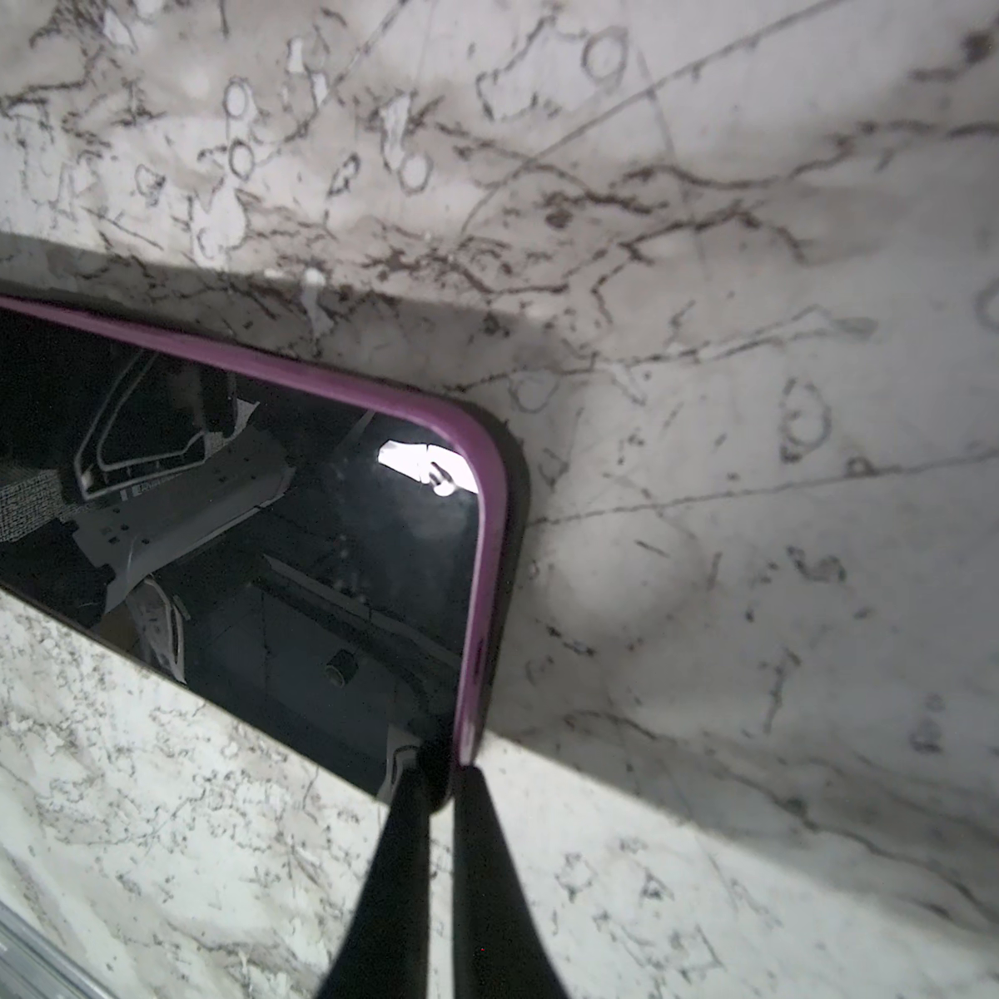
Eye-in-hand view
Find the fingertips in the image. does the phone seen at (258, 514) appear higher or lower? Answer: higher
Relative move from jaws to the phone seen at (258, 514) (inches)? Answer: 1.3 to the left, 1.4 up, 1.1 forward
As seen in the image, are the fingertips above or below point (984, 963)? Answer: above
